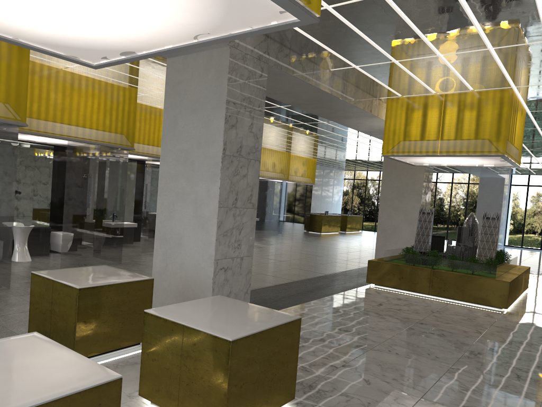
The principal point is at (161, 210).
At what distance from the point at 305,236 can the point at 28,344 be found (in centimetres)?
3046

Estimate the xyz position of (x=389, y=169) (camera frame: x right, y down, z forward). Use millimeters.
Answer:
(9761, -1755, 19322)

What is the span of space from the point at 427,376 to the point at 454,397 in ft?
2.39

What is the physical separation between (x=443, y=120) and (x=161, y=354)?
38.8ft

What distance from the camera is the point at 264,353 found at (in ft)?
16.7

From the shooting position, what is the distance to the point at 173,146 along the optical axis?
9.33 metres

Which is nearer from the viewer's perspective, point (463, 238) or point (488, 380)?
point (488, 380)

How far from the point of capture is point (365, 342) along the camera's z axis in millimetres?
8618

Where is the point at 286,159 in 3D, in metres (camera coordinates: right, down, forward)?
(8.86, -3.58, 32.01)

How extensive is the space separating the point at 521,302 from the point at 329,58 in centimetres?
989

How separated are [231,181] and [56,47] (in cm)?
460

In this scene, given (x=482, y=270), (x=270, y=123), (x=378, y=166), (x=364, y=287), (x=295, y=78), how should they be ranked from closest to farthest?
1. (x=295, y=78)
2. (x=482, y=270)
3. (x=364, y=287)
4. (x=270, y=123)
5. (x=378, y=166)

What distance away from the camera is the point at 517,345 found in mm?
9101

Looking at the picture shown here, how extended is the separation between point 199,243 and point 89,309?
299 centimetres

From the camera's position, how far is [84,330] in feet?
21.4

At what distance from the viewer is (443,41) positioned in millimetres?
8842

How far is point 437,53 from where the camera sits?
31.7 feet

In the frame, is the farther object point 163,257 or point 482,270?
point 482,270

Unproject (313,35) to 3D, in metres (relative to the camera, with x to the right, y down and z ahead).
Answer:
(3.04, -3.49, 9.01)

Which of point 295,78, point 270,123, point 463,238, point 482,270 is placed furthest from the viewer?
point 270,123

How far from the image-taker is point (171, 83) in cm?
940

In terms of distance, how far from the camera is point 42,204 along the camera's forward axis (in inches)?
608

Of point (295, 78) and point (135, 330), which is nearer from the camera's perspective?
point (135, 330)
